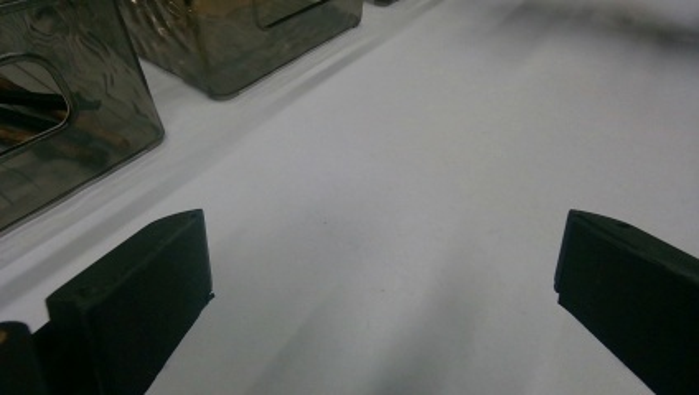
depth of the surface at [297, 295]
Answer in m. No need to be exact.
0.14 meters
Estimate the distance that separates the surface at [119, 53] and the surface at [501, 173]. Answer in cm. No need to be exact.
19 centimeters
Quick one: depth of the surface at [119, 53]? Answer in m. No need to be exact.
0.15 meters
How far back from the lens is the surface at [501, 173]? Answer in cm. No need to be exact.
19 centimeters
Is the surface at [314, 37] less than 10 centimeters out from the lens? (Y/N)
N
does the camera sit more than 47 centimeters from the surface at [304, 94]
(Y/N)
N
